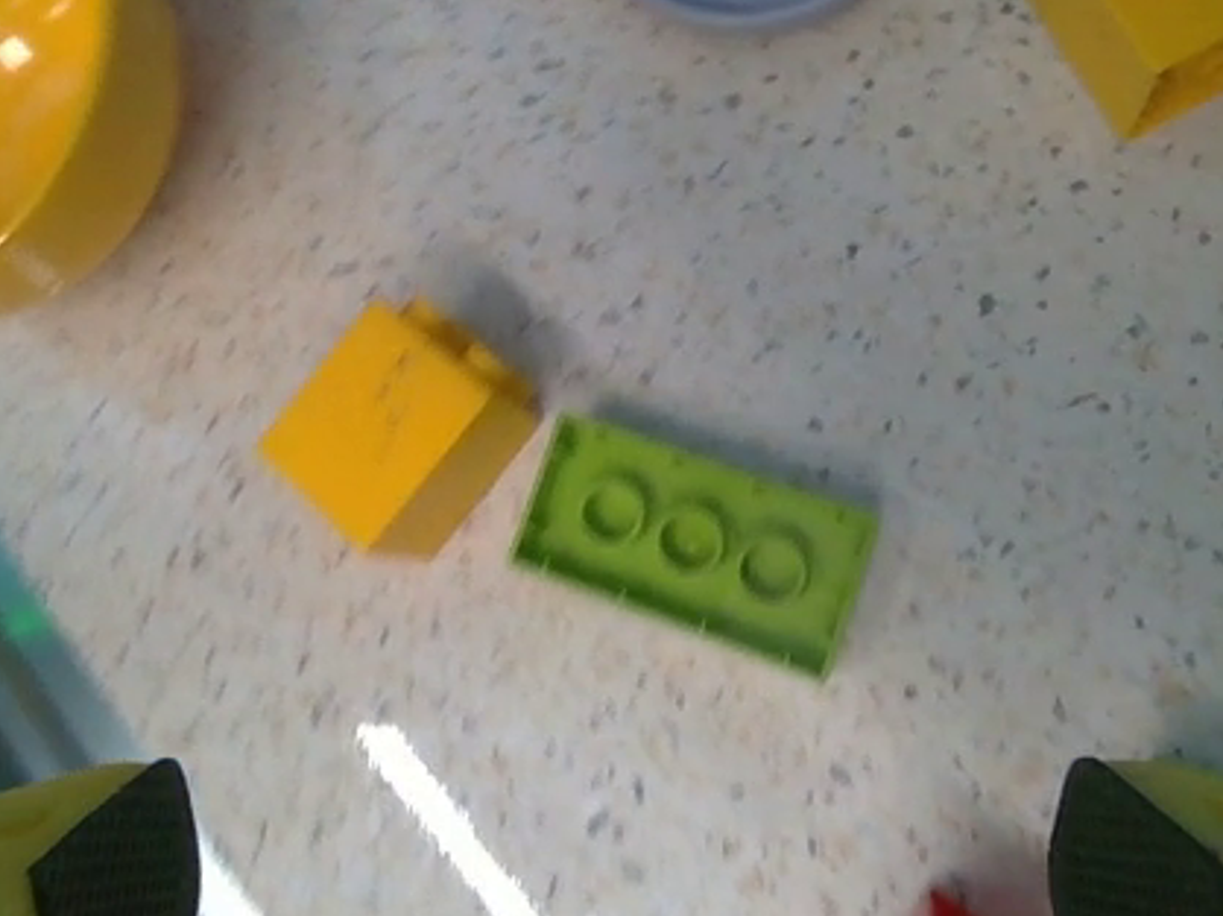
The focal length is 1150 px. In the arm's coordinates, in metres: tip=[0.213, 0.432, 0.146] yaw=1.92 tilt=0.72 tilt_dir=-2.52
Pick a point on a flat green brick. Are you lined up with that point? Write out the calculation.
Flat green brick: at (694, 545)
Spot straight below the gripper: (781, 730)
Error right in the picture ≈ -0.014 m
Error up in the picture ≈ 0.034 m
Picture right, in the arm's axes = (cos(yaw), sin(yaw)) = (cos(1.92), sin(1.92)) = (-0.342, 0.940)
Picture up, in the arm's axes = (-sin(yaw), cos(yaw)) = (-0.940, -0.342)
Move = error right · picture right + error up · picture up = -0.014 · (-0.342, 0.940) + 0.034 · (-0.940, -0.342) = (-0.027, -0.025) m
Goal = tip + move = (0.213, 0.432) + (-0.027, -0.025) = (0.186, 0.407) m
Length of the move = √((-0.027)² + (-0.025)²) = 0.037 m
Lined up (within 0.02 m)? 0.037 ≥ 0.02, so no
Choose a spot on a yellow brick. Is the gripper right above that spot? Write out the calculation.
Yellow brick: at (396, 425)
Spot straight below the gripper: (781, 730)
Error right in the picture ≈ -0.065 m
Error up in the picture ≈ 0.056 m
Picture right, in the arm's axes = (cos(yaw), sin(yaw)) = (cos(1.92), sin(1.92)) = (-0.342, 0.940)
Picture up, in the arm's axes = (-sin(yaw), cos(yaw)) = (-0.940, -0.342)
Move = error right · picture right + error up · picture up = -0.065 · (-0.342, 0.940) + 0.056 · (-0.940, -0.342) = (-0.030, -0.080) m
Goal = tip + move = (0.213, 0.432) + (-0.030, -0.080) = (0.183, 0.352) m
Length of the move = √((-0.030)² + (-0.080)²) = 0.085 m
Lined up (within 0.02 m)? 0.085 ≥ 0.02, so no
